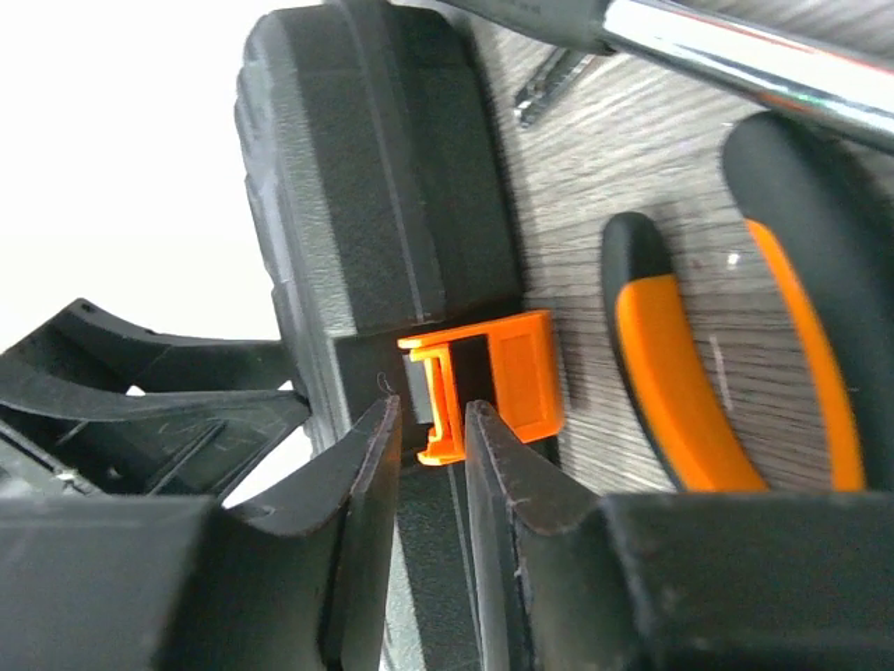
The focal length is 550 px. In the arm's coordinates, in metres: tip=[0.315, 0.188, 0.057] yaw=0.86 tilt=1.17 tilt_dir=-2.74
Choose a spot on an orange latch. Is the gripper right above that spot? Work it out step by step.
Orange latch: at (503, 371)
Where the gripper would land: (455, 401)
Offset right in the image ≈ -0.001 m
Offset up in the image ≈ 0.006 m
Image right, in the arm's axes = (cos(yaw), sin(yaw)) = (cos(0.86), sin(0.86)) = (0.652, 0.758)
Image up, in the arm's axes = (-sin(yaw), cos(yaw)) = (-0.758, 0.652)
Move = offset right × image right + offset up × image up = -0.001 × (0.652, 0.758) + 0.006 × (-0.758, 0.652) = (-0.005, 0.003) m
New position = tip + move = (0.315, 0.188) + (-0.005, 0.003) = (0.310, 0.191) m
Distance to move = √((-0.005)² + 0.003²) = 0.006 m
Lined up (within 0.02 m)? 0.006 < 0.02, so yes
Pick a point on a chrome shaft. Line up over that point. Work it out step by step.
Chrome shaft: at (741, 56)
Where the gripper would land: (455, 401)
Offset right in the image ≈ 0.049 m
Offset up in the image ≈ 0.084 m
Image right, in the arm's axes = (cos(yaw), sin(yaw)) = (cos(0.86), sin(0.86)) = (0.652, 0.758)
Image up, in the arm's axes = (-sin(yaw), cos(yaw)) = (-0.758, 0.652)
Move = offset right × image right + offset up × image up = 0.049 × (0.652, 0.758) + 0.084 × (-0.758, 0.652) = (-0.032, 0.092) m
New position = tip + move = (0.315, 0.188) + (-0.032, 0.092) = (0.283, 0.280) m
Distance to move = √((-0.032)² + 0.092²) = 0.097 m
Lined up before the move (within 0.02 m)? 0.097 ≥ 0.02, so no
